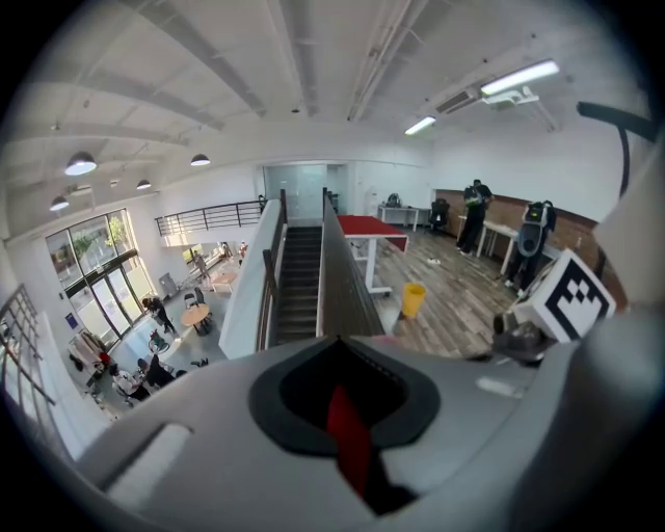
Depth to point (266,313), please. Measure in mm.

Point (266,313) sits about 2739 millimetres away.

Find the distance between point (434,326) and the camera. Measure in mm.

Approximately 1110 millimetres.

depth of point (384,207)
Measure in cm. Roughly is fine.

Point (384,207) sits about 396 centimetres away.

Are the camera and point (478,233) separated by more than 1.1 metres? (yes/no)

Yes

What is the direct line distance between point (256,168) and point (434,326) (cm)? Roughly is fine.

530 centimetres

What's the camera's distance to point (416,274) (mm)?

Roughly 1903 millimetres from the viewpoint.

